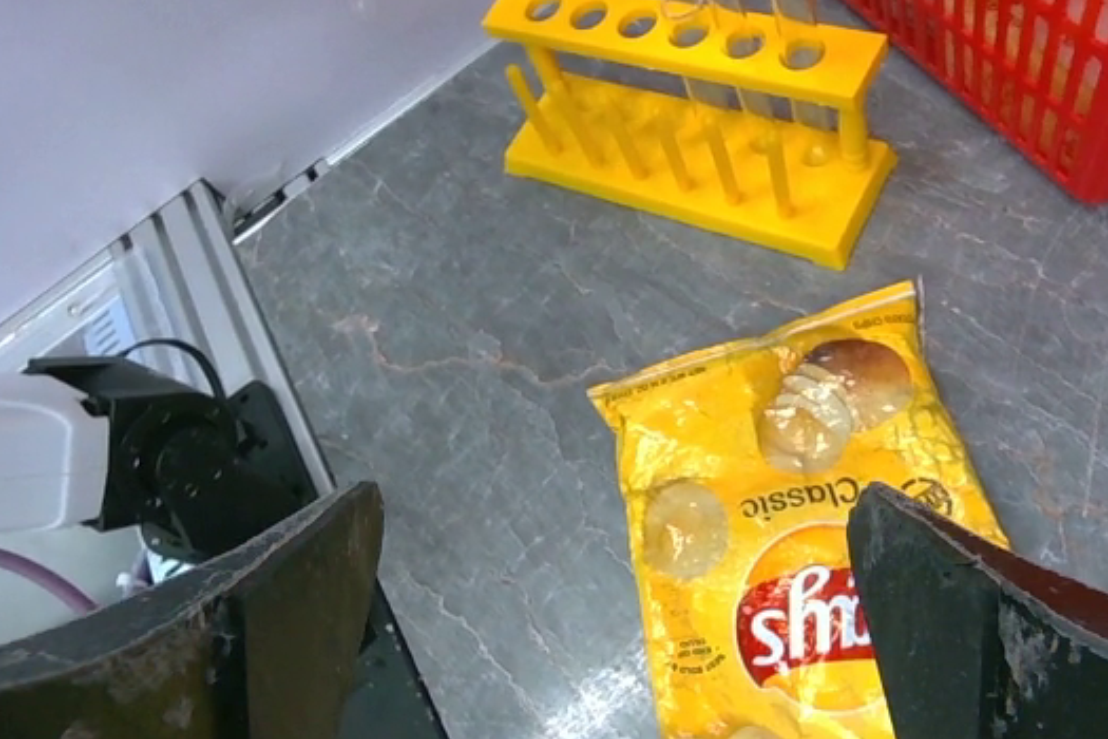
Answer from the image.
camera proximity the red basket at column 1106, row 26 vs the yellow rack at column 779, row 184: the red basket
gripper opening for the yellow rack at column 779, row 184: 109mm
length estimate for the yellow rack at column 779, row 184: 218mm
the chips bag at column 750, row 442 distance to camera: 400mm
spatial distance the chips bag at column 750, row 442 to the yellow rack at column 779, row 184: 137mm
